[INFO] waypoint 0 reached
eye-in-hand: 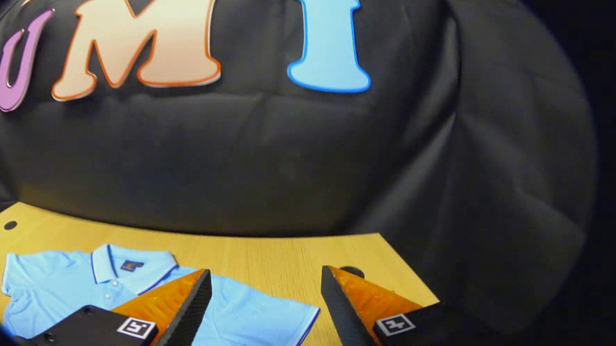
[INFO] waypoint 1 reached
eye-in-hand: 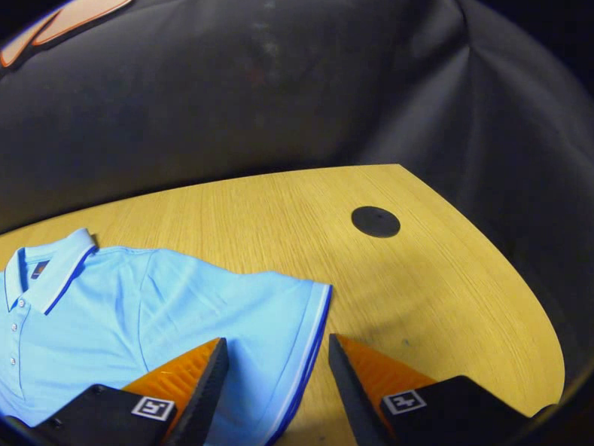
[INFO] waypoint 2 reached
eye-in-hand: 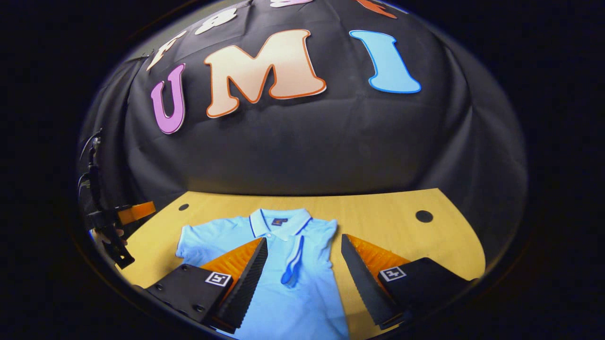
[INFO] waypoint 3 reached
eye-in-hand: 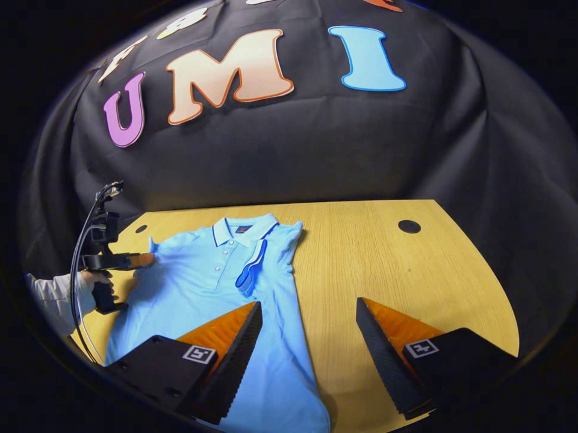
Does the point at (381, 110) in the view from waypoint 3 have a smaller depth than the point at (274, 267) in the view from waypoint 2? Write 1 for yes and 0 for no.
0

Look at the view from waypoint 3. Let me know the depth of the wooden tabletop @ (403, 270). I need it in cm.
roughly 27.9 centimetres

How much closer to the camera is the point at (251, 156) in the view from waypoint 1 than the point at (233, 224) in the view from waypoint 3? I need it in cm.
17.2 centimetres

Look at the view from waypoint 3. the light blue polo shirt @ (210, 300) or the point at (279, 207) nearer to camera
the light blue polo shirt @ (210, 300)

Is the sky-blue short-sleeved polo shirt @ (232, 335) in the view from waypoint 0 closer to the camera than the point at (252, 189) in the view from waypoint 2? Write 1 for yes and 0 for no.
1

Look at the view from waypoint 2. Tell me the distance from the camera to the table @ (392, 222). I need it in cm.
roughly 31.1 centimetres

